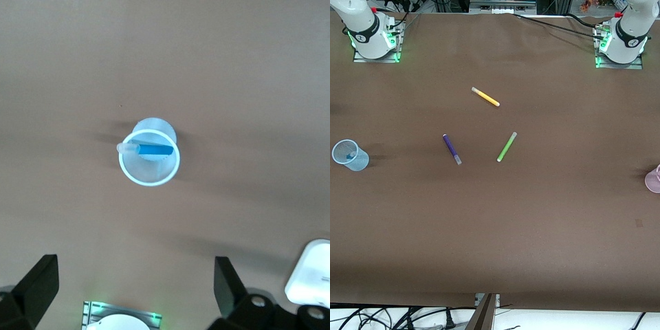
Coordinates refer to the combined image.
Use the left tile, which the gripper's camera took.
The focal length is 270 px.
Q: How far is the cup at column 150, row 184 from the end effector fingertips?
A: 9.9 inches
